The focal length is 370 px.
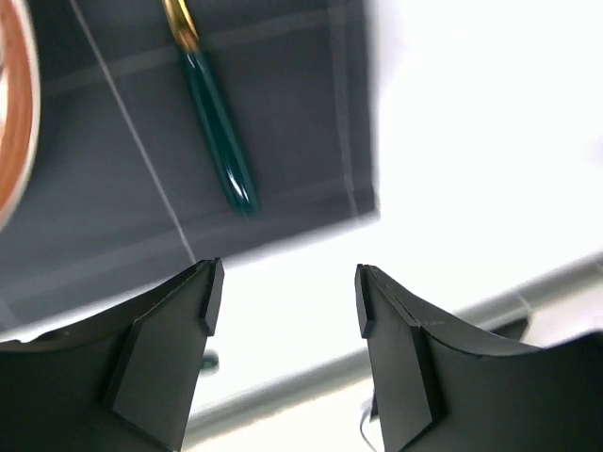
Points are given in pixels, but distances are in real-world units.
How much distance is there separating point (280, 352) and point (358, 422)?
206 millimetres

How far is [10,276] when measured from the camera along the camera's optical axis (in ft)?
0.607

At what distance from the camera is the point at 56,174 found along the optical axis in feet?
0.540

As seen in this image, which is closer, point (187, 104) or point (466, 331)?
point (466, 331)

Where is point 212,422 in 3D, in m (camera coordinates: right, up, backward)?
(-0.084, -0.182, -0.346)

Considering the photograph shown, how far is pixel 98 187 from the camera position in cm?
17.4

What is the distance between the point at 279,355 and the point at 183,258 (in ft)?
0.473

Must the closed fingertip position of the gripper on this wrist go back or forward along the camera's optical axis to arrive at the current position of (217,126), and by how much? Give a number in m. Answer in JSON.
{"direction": "forward", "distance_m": 0.022}

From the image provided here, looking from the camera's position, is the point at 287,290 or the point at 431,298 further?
the point at 431,298

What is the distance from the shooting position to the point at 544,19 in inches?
8.00

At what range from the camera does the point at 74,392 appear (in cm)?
6.0

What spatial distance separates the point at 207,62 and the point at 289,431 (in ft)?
1.239

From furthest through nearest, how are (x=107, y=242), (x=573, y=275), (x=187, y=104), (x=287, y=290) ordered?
(x=573, y=275), (x=287, y=290), (x=107, y=242), (x=187, y=104)

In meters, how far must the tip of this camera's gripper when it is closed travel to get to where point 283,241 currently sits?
0.089

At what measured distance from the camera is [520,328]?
424 mm

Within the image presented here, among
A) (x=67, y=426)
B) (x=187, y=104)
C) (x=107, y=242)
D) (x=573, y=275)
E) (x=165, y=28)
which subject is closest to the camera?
(x=67, y=426)

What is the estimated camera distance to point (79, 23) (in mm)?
135

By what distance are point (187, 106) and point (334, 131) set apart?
0.075 meters

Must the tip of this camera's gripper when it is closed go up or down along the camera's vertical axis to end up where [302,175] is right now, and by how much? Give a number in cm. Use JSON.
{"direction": "up", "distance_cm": 4.7}

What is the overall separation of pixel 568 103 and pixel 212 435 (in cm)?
40.1

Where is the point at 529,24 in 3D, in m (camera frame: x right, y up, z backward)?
(0.126, 0.113, -0.202)

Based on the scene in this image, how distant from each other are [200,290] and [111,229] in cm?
8.9

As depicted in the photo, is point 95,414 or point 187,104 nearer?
point 95,414

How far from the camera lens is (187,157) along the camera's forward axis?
180mm

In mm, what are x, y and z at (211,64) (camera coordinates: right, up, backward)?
(-39, 71, -159)

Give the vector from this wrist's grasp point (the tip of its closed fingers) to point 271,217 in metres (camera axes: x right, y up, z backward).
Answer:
(-0.011, 0.024, -0.068)

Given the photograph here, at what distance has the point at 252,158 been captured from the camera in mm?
191
